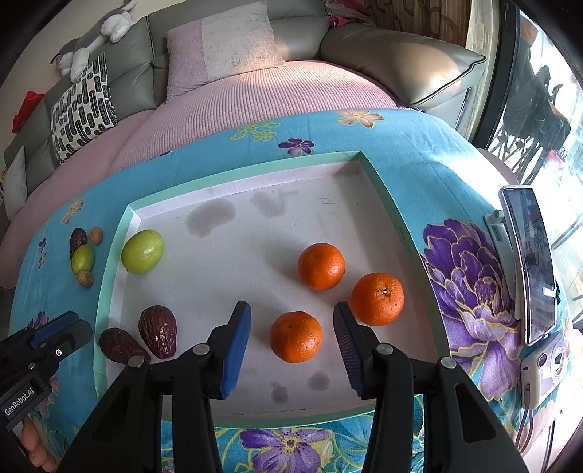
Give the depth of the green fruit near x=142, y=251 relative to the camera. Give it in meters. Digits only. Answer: 0.182
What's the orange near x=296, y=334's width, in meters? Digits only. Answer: 0.035
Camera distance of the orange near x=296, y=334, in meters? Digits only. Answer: 0.134
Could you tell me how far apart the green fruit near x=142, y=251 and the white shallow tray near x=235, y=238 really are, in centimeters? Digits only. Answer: 9.6
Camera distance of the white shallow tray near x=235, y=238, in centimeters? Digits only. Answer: 21.3
